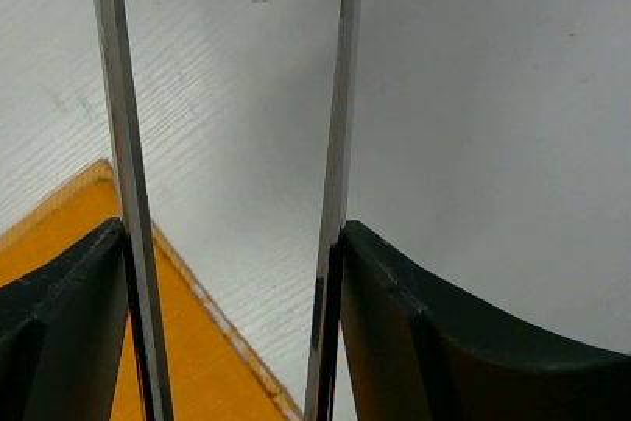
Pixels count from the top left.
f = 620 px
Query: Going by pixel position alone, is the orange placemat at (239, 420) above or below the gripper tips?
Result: below
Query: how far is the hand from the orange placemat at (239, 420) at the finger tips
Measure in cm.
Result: 17
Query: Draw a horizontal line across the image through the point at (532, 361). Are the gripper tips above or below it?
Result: above
